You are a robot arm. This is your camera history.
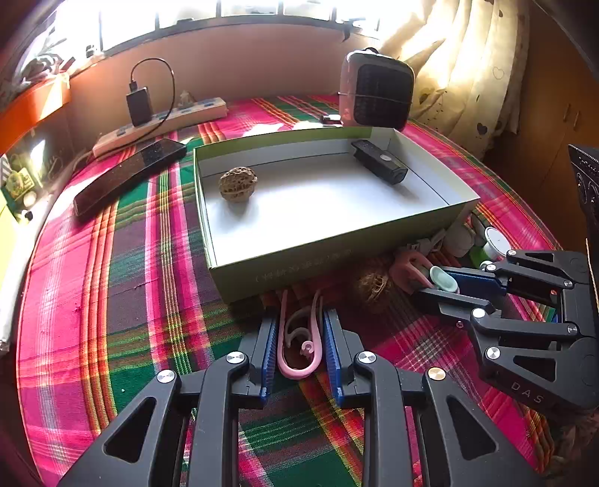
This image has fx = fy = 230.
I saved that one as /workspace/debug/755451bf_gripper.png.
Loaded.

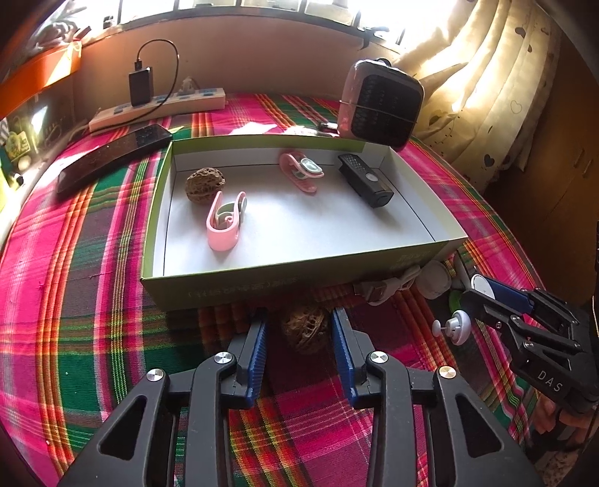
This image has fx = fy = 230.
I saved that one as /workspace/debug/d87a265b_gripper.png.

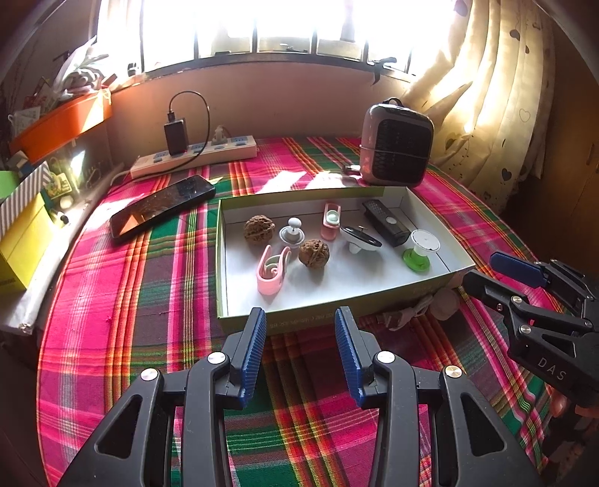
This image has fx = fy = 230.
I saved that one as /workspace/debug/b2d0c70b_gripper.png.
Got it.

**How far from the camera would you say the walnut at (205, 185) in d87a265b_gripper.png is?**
0.154 meters

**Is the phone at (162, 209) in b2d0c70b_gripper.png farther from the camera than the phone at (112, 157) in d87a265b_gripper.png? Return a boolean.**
True

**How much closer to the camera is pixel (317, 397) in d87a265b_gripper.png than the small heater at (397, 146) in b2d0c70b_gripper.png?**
0.187 meters

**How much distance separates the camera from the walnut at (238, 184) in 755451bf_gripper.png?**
0.167 meters

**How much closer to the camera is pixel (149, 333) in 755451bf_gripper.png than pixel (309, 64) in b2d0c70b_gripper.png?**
0.292 meters

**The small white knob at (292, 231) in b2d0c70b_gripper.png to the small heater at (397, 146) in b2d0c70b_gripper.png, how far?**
0.216 meters

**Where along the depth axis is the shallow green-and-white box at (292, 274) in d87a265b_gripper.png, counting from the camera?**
0.118 meters

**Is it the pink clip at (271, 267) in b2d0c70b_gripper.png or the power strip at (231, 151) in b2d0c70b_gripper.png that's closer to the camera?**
The pink clip

